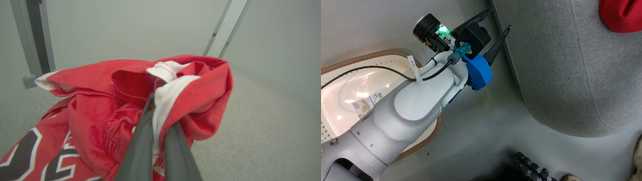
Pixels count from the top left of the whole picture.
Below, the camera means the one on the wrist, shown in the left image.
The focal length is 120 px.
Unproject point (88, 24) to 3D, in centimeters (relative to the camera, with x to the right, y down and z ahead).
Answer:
(-26.5, -24.0, 44.8)

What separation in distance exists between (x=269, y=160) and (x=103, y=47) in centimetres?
63.6

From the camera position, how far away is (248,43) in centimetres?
80.6

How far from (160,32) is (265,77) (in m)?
0.70

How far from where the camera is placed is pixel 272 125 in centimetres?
31.3

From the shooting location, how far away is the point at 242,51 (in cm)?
83.9

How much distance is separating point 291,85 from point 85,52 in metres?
1.05

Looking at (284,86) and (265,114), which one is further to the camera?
(284,86)

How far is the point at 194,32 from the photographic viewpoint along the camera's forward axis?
876 mm

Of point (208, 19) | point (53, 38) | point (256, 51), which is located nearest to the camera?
point (53, 38)

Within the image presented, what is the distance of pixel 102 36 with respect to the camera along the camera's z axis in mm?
507

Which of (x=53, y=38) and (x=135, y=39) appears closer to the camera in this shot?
(x=53, y=38)

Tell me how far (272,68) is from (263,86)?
0.918 ft

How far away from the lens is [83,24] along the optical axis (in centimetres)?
43.9

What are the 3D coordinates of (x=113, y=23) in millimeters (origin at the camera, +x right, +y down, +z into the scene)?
(-190, -271, 502)

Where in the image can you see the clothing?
[100, 112]

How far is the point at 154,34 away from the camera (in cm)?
66.4

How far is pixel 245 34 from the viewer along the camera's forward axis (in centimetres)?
81.4
